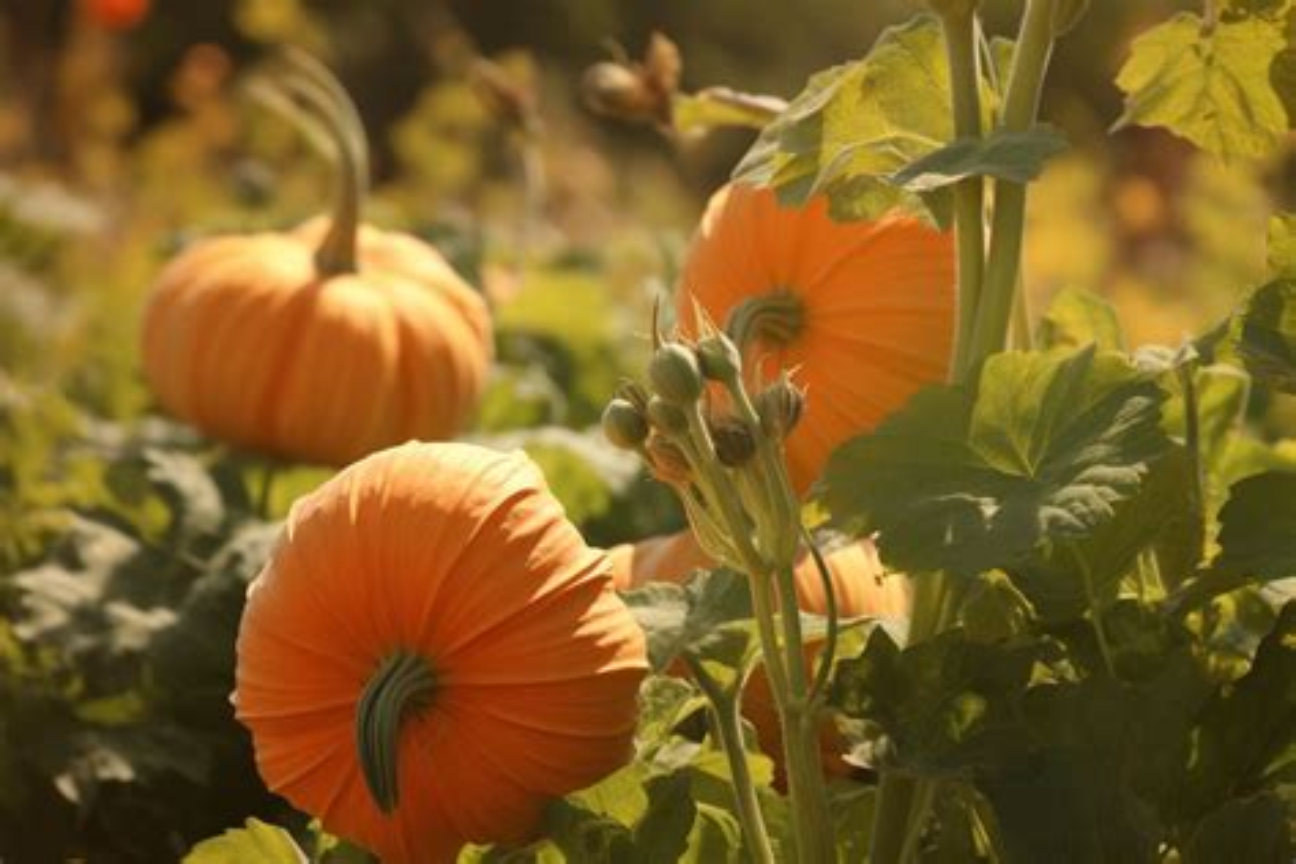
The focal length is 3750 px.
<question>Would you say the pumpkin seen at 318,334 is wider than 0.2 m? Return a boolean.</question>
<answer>True</answer>
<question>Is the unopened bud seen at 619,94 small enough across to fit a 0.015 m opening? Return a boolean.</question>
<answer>False</answer>
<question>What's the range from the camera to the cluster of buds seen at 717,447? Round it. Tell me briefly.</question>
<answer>The depth is 1.7 m.</answer>
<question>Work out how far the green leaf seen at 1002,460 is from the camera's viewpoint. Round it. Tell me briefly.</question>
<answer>1.9 m, roughly.</answer>
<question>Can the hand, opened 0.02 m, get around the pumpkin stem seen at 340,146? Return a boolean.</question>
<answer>False</answer>
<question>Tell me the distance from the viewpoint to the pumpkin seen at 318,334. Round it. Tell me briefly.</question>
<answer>It's about 2.8 m away.</answer>
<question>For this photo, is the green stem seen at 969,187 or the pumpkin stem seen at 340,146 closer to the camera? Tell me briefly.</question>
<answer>The closer one is the green stem.</answer>
